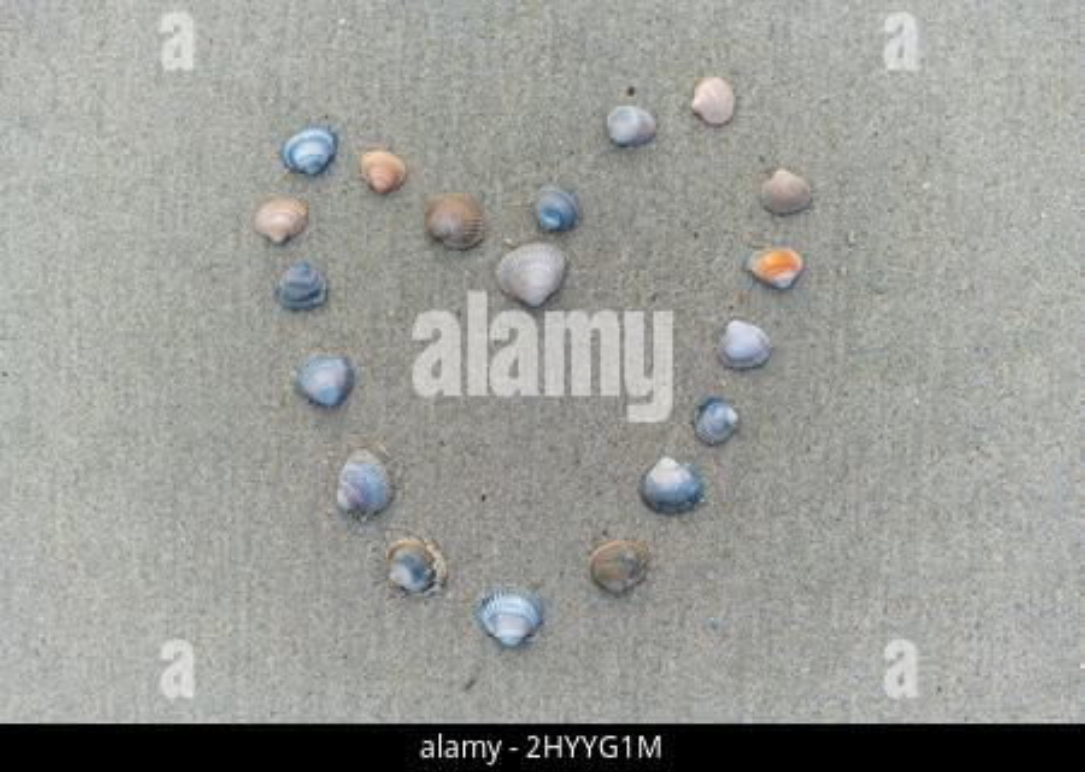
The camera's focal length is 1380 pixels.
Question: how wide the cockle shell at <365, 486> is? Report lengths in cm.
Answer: 2.5 centimeters

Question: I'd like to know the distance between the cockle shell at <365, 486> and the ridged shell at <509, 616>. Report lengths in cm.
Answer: 9.2 centimeters

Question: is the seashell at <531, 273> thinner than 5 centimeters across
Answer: yes

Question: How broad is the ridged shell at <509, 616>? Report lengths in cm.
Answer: 3.1 centimeters

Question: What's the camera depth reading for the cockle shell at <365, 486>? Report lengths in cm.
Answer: 65.5 centimeters

